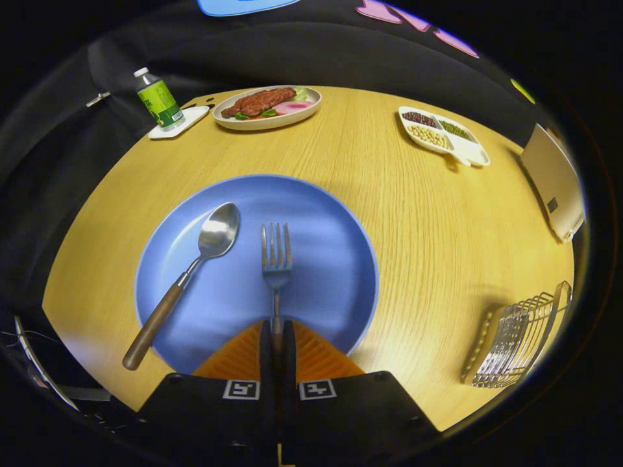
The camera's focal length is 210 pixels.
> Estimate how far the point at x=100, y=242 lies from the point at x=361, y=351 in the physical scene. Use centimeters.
35.5
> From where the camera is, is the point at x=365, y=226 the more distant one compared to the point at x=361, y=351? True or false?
True
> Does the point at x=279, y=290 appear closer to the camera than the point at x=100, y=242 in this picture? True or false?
True
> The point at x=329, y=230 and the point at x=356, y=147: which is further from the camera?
point at x=356, y=147
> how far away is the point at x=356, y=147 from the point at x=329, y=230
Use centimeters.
15.7
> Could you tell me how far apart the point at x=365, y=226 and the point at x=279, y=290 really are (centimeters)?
10.0
